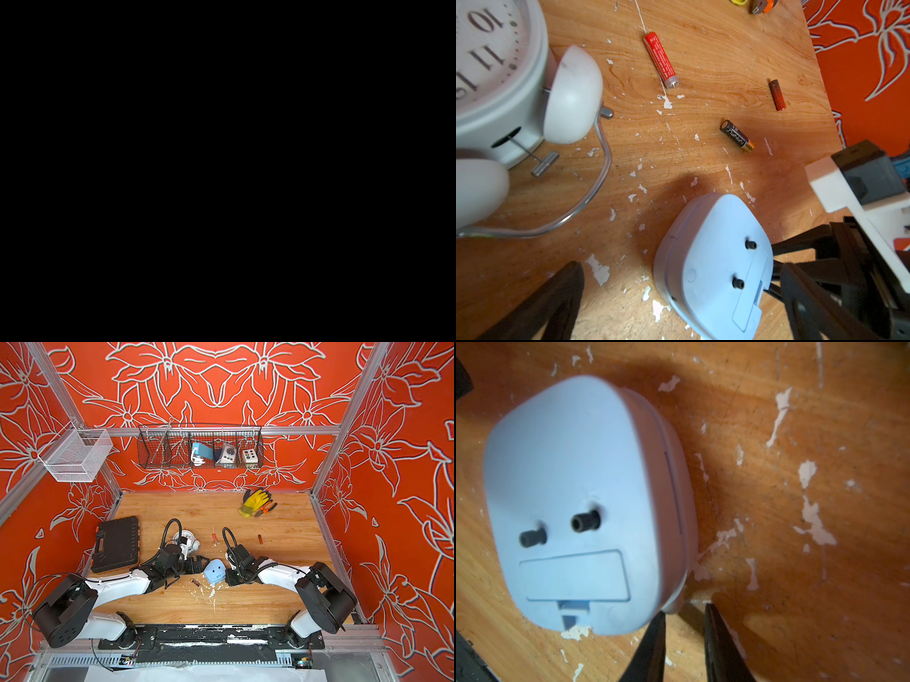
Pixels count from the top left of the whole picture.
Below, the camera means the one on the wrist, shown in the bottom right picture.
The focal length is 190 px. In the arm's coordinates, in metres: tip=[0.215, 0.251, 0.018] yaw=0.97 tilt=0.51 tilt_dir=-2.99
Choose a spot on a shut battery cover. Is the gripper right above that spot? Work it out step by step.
Shut battery cover: at (575, 574)
Where the gripper would land: (692, 609)
Offset right in the image ≈ -0.037 m
Offset up in the image ≈ 0.027 m
Image right, in the arm's axes = (cos(yaw), sin(yaw)) = (cos(0.97), sin(0.97)) = (0.565, 0.825)
Image up, in the arm's axes = (-sin(yaw), cos(yaw)) = (-0.825, 0.565)
Move = offset right · image right + offset up · image up = -0.037 · (0.565, 0.825) + 0.027 · (-0.825, 0.565) = (-0.043, -0.015) m
Target = tip + move = (0.215, 0.251) + (-0.043, -0.015) = (0.172, 0.236) m
Length of the move = √((-0.043)² + (-0.015)²) = 0.046 m
Lined up (within 0.02 m)? 0.046 ≥ 0.02, so no
